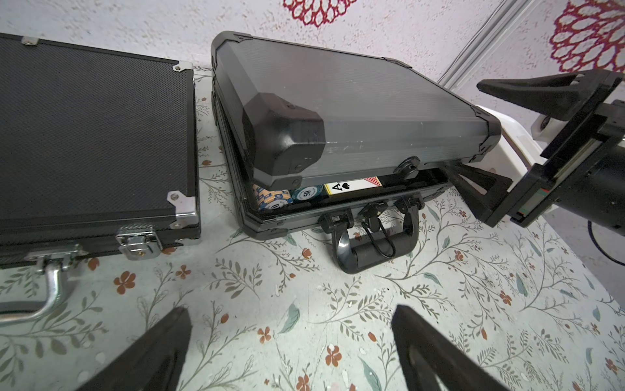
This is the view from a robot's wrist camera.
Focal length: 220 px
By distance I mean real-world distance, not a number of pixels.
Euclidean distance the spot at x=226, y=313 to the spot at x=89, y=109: 209 mm
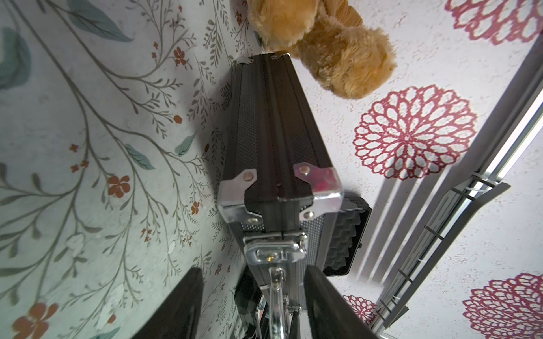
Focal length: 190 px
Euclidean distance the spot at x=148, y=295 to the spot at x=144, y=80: 164 mm
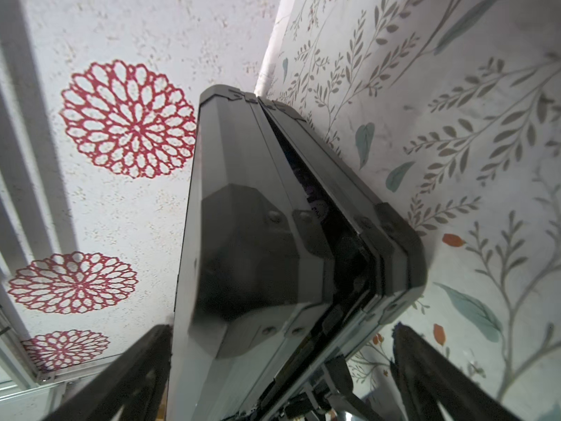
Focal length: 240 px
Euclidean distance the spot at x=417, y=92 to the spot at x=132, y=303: 720 mm
